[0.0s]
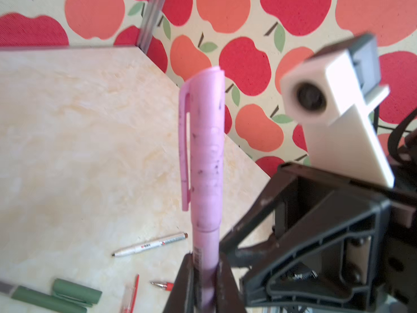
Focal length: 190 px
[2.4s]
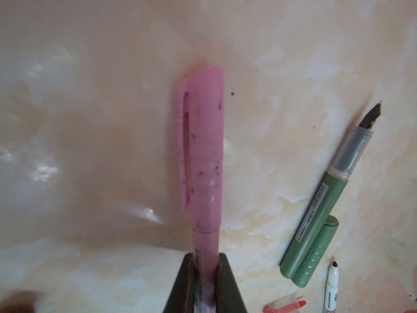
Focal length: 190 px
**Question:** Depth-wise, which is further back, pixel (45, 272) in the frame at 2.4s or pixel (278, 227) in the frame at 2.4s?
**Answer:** Pixel (278, 227) in the frame at 2.4s.

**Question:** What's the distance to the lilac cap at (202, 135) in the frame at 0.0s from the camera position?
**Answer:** About 6.8 cm.

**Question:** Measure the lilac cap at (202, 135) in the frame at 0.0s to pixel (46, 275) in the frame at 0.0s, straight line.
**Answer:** About 29.7 cm.

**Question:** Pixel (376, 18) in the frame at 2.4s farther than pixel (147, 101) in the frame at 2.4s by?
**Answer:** About 2.6 cm.

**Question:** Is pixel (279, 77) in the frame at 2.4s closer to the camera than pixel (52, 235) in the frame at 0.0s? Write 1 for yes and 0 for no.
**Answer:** 1

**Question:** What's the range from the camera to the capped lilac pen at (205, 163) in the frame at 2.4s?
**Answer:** About 7.0 cm.

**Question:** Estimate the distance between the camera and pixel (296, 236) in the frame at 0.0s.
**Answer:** About 10.4 cm.

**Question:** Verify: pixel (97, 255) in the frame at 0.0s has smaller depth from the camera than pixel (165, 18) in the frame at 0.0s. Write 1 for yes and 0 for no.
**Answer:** 1

